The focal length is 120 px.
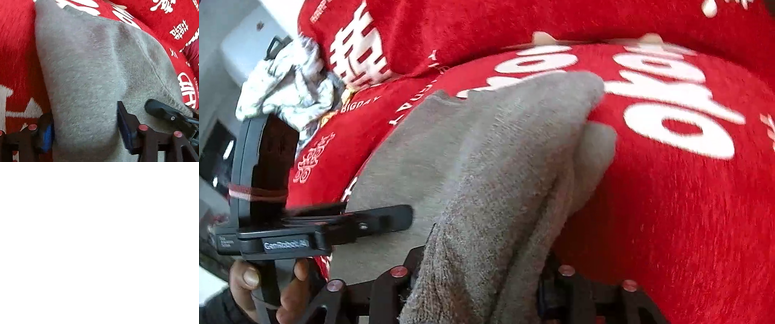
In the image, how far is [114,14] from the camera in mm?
333

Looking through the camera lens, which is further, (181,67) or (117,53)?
(181,67)

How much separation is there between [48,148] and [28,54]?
10.7 cm

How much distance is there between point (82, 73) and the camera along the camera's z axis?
0.104m

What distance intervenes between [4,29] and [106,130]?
0.565 feet

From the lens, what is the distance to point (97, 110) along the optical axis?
98mm

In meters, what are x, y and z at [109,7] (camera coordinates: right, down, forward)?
(0.038, -0.241, 0.349)

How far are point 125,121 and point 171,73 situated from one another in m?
0.146

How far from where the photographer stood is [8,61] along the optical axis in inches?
4.19

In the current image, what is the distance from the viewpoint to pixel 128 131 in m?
0.081

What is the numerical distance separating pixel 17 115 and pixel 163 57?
0.738 feet

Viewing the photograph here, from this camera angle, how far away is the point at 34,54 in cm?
12.8

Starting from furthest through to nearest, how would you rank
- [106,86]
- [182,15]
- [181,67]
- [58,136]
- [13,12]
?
1. [181,67]
2. [182,15]
3. [13,12]
4. [106,86]
5. [58,136]

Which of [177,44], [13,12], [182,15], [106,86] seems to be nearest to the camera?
[106,86]

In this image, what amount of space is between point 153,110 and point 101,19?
160 millimetres

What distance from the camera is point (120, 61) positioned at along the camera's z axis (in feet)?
0.507

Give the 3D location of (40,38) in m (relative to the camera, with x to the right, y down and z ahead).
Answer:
(-0.063, -0.045, 0.114)

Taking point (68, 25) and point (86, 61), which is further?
point (68, 25)

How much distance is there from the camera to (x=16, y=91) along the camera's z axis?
0.334 feet

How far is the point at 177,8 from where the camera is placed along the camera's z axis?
45.3 cm

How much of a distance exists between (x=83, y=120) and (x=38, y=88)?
0.063 meters

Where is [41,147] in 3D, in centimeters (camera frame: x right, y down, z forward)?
(-3.6, 4.3, 6.3)

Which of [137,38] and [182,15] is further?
[182,15]
